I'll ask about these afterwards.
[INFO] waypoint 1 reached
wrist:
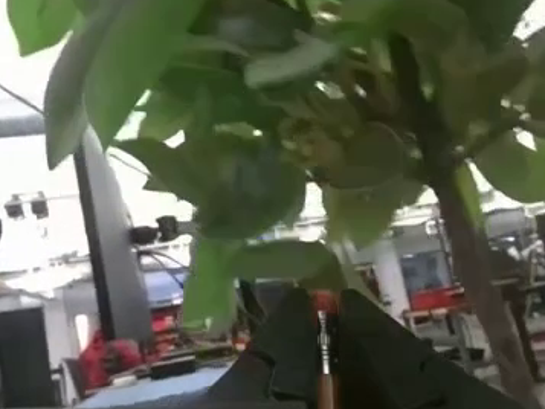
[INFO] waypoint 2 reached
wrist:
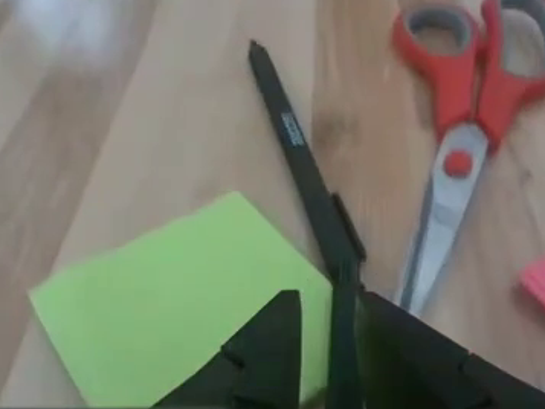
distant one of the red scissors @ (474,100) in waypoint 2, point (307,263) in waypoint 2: the red scissors @ (474,100) in waypoint 2
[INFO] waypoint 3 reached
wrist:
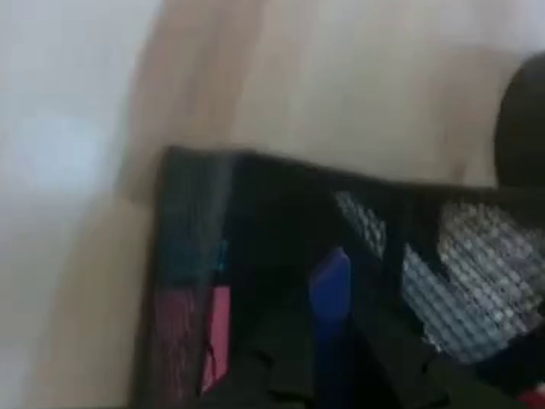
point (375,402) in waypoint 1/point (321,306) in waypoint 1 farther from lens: point (321,306) in waypoint 1
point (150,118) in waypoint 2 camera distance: 21.9 cm
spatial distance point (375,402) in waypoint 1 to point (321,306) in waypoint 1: 2.7 cm
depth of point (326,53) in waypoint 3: 15.3 cm
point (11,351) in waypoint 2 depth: 15.1 cm
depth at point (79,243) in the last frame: 11.8 cm
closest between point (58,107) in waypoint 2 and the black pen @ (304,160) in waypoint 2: the black pen @ (304,160) in waypoint 2
